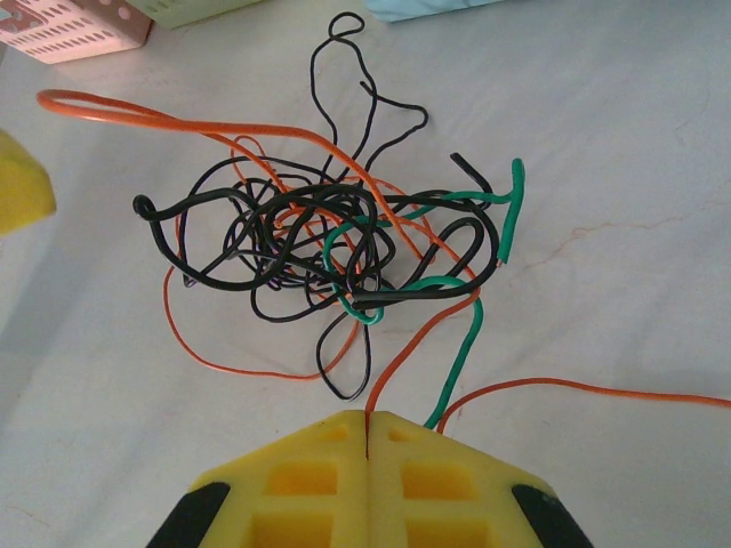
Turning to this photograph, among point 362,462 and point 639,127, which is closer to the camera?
point 362,462

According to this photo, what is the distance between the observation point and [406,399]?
0.566 ft

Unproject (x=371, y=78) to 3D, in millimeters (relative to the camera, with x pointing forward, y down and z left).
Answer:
(220, -96, -4)

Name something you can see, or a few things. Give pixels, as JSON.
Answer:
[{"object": "knot", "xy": [331, 250]}]

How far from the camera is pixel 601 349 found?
142 mm

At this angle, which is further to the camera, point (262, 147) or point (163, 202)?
point (163, 202)

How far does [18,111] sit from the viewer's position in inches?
19.25

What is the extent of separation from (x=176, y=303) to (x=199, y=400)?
0.201 ft

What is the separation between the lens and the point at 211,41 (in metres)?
0.309

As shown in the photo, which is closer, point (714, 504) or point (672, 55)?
point (714, 504)

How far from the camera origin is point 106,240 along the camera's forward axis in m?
0.322

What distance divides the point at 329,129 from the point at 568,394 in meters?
0.163

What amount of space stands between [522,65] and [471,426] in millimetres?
141

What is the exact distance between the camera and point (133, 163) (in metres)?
0.327

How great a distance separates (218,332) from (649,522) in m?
0.197

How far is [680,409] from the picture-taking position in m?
0.127

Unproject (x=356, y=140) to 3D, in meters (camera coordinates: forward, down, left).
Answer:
(0.216, -0.064, 0.003)

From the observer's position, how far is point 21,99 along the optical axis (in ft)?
1.614
